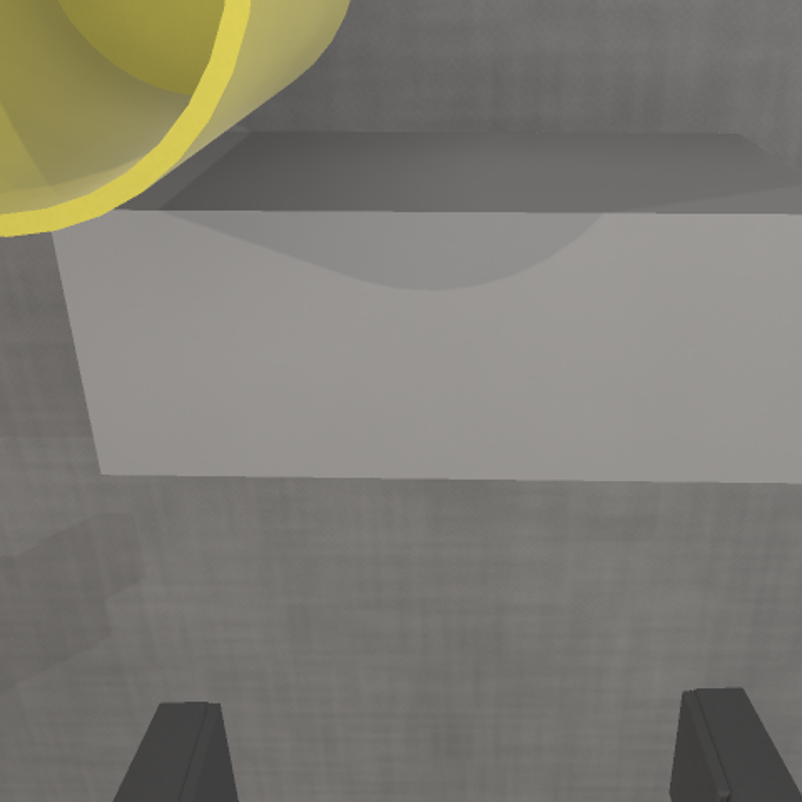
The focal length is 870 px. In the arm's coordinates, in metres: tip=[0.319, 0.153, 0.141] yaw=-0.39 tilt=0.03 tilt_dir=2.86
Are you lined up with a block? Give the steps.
Block: at (463, 309)
Spot straight below the gripper: (457, 336)
Gap right in the picture ≈ 0.001 m
Gap up in the picture ≈ 0.037 m
Picture right, in the arm's axes = (cos(yaw), sin(yaw)) = (cos(-0.39), sin(-0.39)) = (0.925, -0.380)
Picture up, in the arm's axes = (-sin(yaw), cos(yaw)) = (0.380, 0.925)
Move = gap right · picture right + gap up · picture up = 0.001 · (0.925, -0.380) + 0.037 · (0.380, 0.925) = (0.015, 0.034) m
Goal = tip + move = (0.319, 0.153) + (0.015, 0.034) = (0.334, 0.187) m
Length of the move = √(0.015² + 0.034²) = 0.037 m
Lined up (within 0.02 m)? 0.037 ≥ 0.02, so no
